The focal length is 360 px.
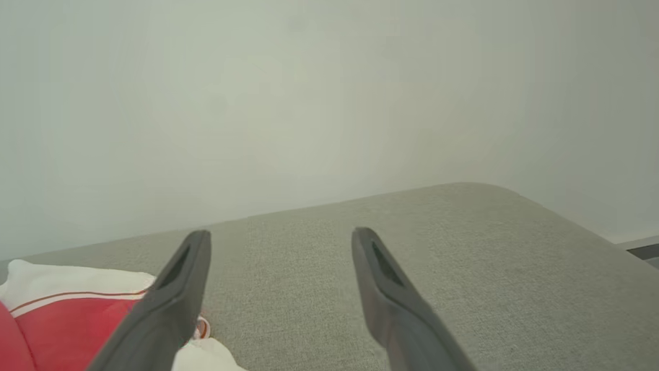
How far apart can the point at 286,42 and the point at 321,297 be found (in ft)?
1.47

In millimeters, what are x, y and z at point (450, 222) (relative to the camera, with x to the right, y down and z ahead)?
(140, 44, 419)

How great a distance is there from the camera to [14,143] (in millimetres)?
564

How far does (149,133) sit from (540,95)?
0.69 metres

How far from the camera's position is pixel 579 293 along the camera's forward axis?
0.953 feet

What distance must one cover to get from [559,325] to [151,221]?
2.078 ft

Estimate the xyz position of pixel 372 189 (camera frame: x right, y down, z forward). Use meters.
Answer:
(0.083, 0.009, 0.689)

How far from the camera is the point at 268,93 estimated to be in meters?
0.61

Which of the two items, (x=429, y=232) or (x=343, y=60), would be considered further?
(x=343, y=60)

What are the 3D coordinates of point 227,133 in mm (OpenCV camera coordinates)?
(-177, -90, 620)

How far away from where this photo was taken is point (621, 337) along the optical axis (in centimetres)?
24.5

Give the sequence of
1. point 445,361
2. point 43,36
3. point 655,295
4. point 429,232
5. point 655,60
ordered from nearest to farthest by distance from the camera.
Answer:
point 445,361, point 655,295, point 429,232, point 43,36, point 655,60

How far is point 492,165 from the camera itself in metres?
0.71

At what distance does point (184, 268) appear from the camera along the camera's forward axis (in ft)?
0.29

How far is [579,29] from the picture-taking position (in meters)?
0.66

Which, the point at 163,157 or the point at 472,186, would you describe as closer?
the point at 472,186

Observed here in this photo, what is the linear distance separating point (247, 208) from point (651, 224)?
0.87 metres

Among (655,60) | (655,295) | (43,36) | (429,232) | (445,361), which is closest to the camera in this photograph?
(445,361)

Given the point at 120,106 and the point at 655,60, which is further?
the point at 655,60

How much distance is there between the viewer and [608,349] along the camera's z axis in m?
0.24

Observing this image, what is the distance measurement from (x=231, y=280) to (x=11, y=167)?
542 mm

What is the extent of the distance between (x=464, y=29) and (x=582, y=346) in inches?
21.27

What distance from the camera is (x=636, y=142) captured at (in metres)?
0.74
